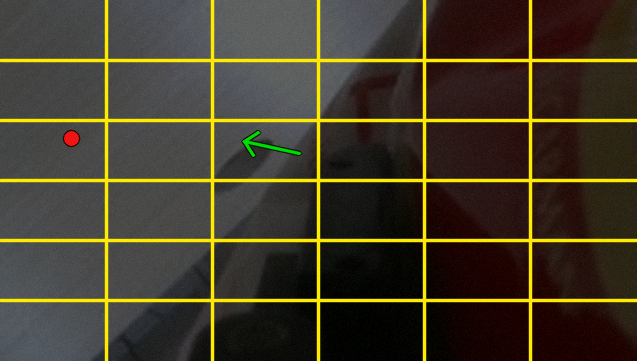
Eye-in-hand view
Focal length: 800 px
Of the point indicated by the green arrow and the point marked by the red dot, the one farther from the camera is the point indicated by the green arrow.
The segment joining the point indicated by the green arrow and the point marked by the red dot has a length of 16 cm.
